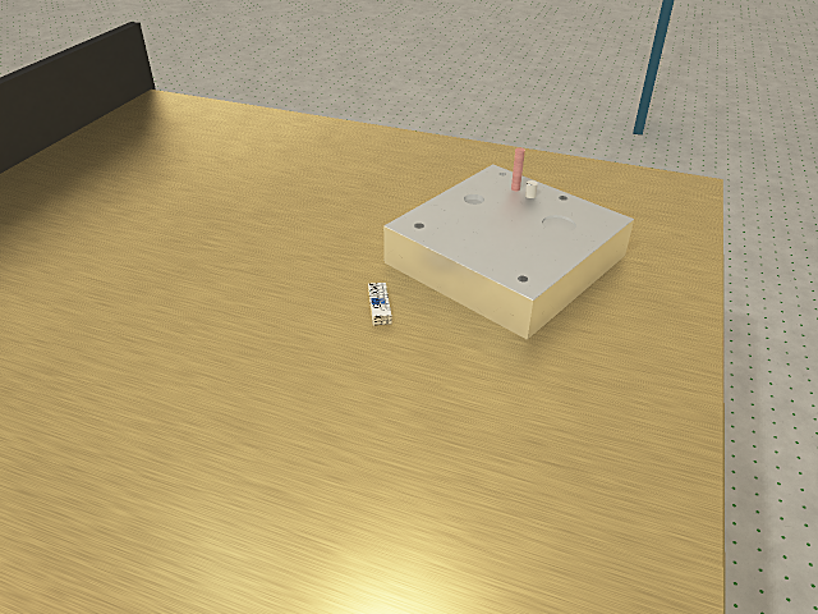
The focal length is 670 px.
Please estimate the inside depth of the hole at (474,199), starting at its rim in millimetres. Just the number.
7
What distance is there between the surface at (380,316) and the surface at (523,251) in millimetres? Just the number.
175
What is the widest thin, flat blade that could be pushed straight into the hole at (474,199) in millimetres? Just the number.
26
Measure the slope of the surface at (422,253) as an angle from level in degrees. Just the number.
89
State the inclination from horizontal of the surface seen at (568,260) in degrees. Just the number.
1
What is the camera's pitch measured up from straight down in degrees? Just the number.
51
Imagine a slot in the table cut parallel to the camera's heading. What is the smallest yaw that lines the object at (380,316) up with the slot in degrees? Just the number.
8
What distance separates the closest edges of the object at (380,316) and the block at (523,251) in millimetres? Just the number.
40
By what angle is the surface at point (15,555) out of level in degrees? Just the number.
0
